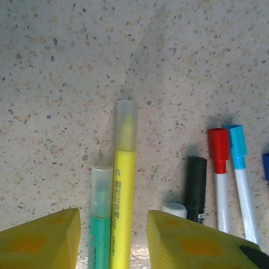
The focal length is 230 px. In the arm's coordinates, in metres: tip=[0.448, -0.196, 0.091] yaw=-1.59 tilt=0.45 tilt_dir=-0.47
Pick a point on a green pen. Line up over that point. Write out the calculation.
Green pen: pixel (100, 238)
Where the gripper would land: (93, 178)
Error right in the picture ≈ 0.004 m
Error up in the picture ≈ -0.041 m
Picture right, in the arm's axes = (cos(yaw), sin(yaw)) = (cos(-1.59), sin(-1.59)) = (-0.019, -1.000)
Picture up, in the arm's axes = (-sin(yaw), cos(yaw)) = (1.000, -0.019)
Move = error right · picture right + error up · picture up = 0.004 · (-0.019, -1.000) + (-0.041) · (1.000, -0.019) = (-0.041, -0.003) m
New position = tip + move = (0.448, -0.196) + (-0.041, -0.003) = (0.407, -0.199) m
Distance to move = √((-0.041)² + (-0.003)²) = 0.041 m
Already lined up (within 0.02 m)? 0.041 ≥ 0.02, so no
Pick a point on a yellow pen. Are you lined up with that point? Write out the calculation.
Yellow pen: pixel (123, 203)
Where the gripper would land: (93, 178)
Error right in the picture ≈ 0.020 m
Error up in the picture ≈ -0.016 m
Picture right, in the arm's axes = (cos(yaw), sin(yaw)) = (cos(-1.59), sin(-1.59)) = (-0.019, -1.000)
Picture up, in the arm's axes = (-sin(yaw), cos(yaw)) = (1.000, -0.019)
Move = error right · picture right + error up · picture up = 0.020 · (-0.019, -1.000) + (-0.016) · (1.000, -0.019) = (-0.016, -0.020) m
New position = tip + move = (0.448, -0.196) + (-0.016, -0.020) = (0.432, -0.216) m
Distance to move = √((-0.016)² + (-0.020)²) = 0.026 m
Lined up (within 0.02 m)? 0.026 ≥ 0.02, so no
